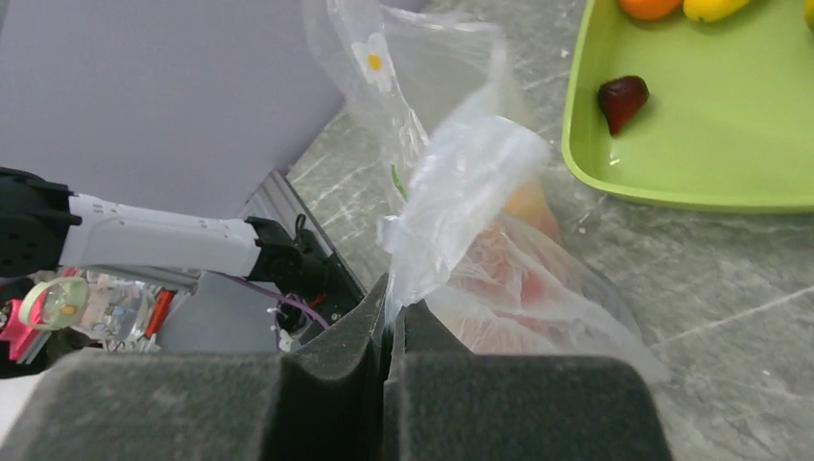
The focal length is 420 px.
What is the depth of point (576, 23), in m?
0.571
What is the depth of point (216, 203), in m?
0.811
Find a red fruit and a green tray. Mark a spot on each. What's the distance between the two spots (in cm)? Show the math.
Red fruit: pixel (623, 95), depth ≈ 45.2 cm
Green tray: pixel (710, 153), depth ≈ 42.6 cm
Offset across the image ≈ 10.3 cm
Depth offset = 45.2 - 42.6 = 2.6 cm
Total distance = √(offset across the image² + depth offset²) = √(10.3² + 2.6²) = 10.6 cm
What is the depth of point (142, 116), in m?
0.653
